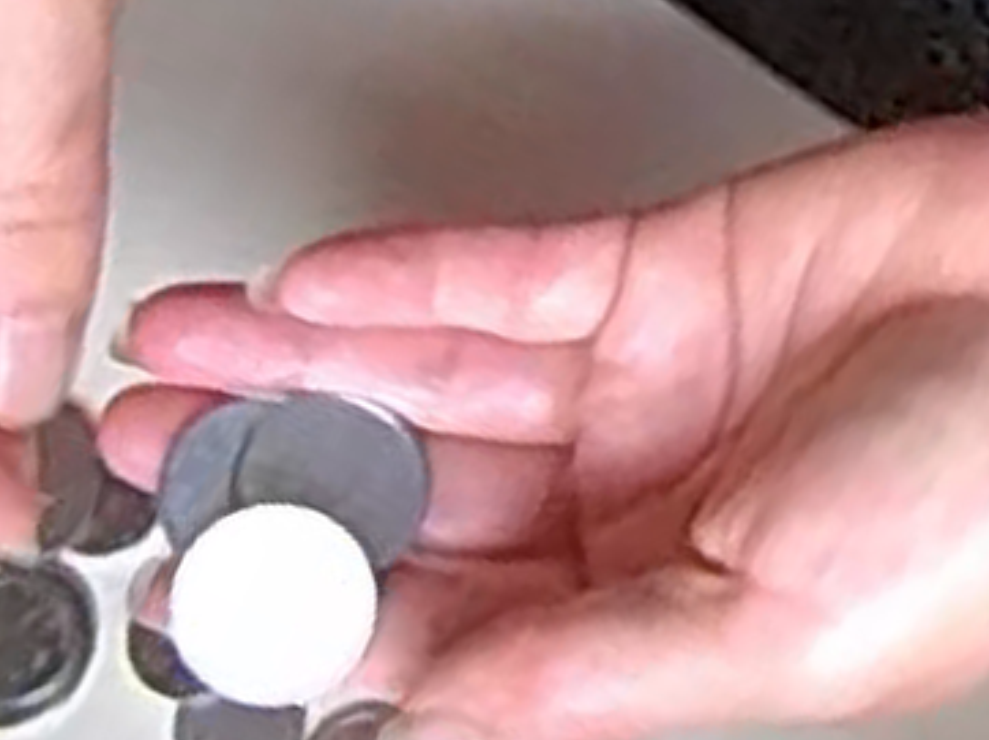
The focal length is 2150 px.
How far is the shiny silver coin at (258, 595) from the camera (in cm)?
26.6
